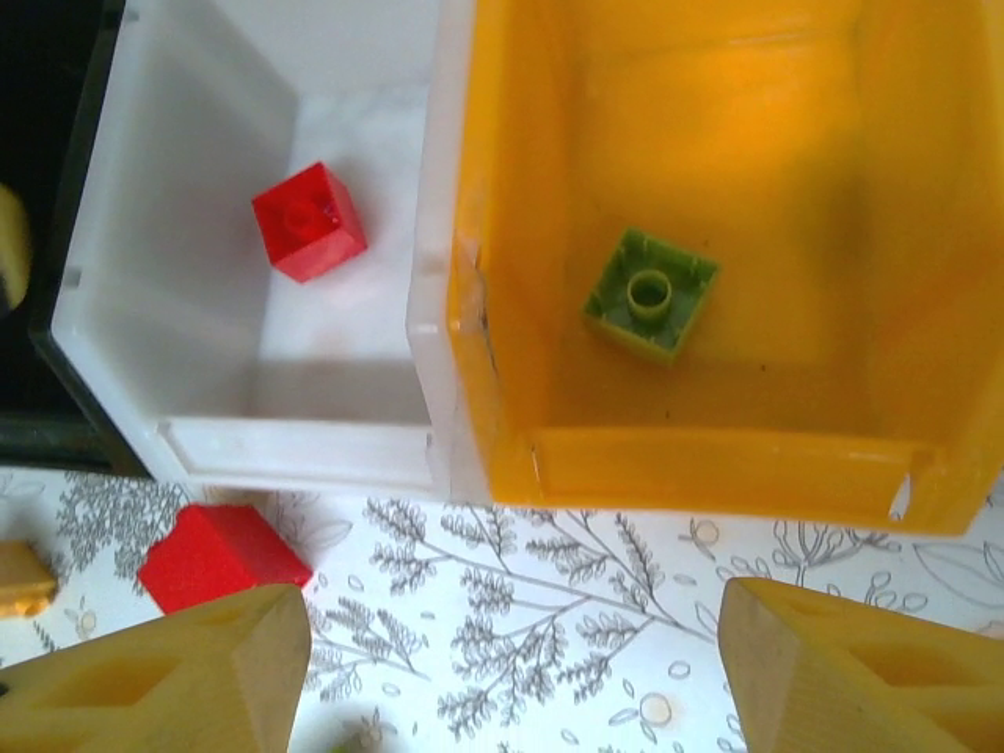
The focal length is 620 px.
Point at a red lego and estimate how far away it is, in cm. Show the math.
Position in the image: (308, 220)
Opposite edges: (265, 247), (351, 201)
Apparent size = sqrt((351 - 265)^2 + (247 - 201)^2) = 98 px
True size ≈ 3.6 cm
Distance = focal length * true size / apparent size = 620 * 3.6 / 98 = 22.8 cm
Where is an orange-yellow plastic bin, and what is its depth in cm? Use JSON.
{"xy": [803, 141], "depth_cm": 20.4}
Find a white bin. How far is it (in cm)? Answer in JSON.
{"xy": [239, 375], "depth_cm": 23.3}
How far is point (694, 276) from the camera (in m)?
0.185
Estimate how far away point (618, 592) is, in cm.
19.2
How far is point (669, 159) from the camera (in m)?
0.214
